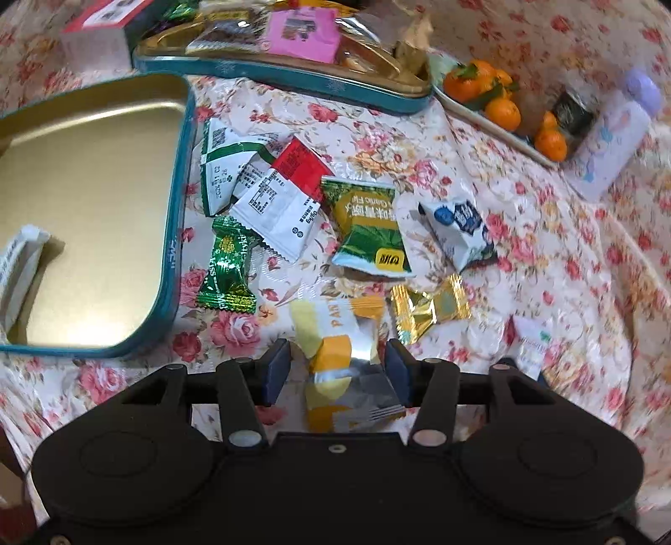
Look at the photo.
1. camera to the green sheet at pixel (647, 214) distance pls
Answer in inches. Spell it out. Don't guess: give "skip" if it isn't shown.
skip
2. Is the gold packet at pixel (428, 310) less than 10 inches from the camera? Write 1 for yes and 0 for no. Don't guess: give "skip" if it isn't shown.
1
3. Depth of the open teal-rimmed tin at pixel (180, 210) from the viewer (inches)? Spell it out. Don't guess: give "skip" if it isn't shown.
Six inches.
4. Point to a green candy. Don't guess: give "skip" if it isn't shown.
(227, 268)
